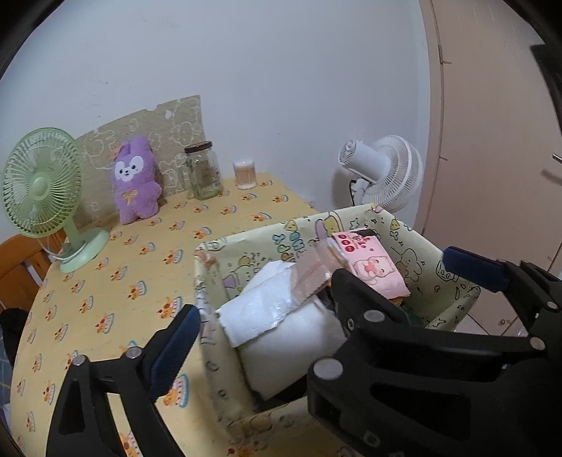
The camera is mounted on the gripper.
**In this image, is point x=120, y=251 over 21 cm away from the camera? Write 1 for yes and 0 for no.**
1

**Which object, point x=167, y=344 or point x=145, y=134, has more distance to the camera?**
point x=145, y=134

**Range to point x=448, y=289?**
14.3 cm

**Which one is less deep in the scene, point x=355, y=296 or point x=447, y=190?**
point x=355, y=296

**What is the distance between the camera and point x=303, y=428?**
6.7 cm

